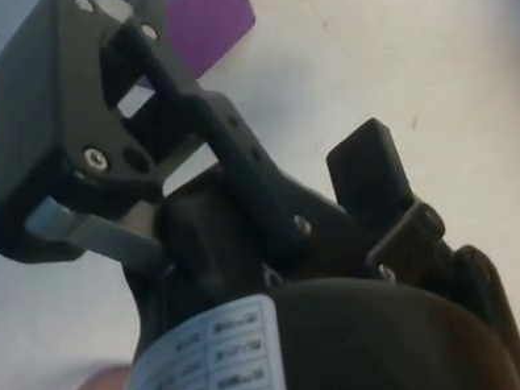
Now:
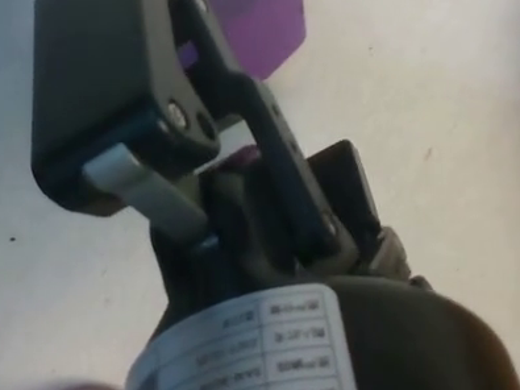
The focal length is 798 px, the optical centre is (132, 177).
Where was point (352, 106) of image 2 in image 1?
[319, 81]
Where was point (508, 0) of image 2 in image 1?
out of view
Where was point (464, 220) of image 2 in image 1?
[469, 187]
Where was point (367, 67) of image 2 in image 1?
[326, 42]
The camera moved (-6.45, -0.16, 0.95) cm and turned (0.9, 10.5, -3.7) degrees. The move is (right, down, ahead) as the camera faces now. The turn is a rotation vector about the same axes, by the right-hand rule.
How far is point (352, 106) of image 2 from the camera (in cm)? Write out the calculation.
In image 1: (319, 81)
Lens distortion: small
Without the rotation = (319, 81) rotated by (-0.9, -10.5, 3.7) degrees = (175, 103)
Shift in x = 175 − 352 = -177 px
Pixels from centre = 175 − 132 = 43 px
Depth = (focal length × move right − pixels from centre × move ahead) ÷ shift = (798 × (-6.45) − 43 × 0.95) ÷ (-177) = (-5147.1 − 40.85) ÷ (-177) = -5187.95 ÷ (-177) = 29.3 cm
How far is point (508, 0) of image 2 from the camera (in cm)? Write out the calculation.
In image 1: out of view, so can't triangulate
Depth by eye ≈ 27.0 cm
